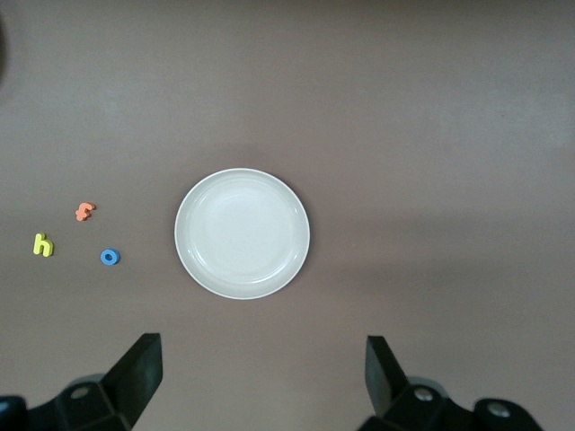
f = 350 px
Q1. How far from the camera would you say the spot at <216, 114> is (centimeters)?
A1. Approx. 50.3cm

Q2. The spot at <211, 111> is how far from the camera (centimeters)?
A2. Approx. 50.3cm

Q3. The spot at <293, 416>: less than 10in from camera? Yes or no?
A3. No

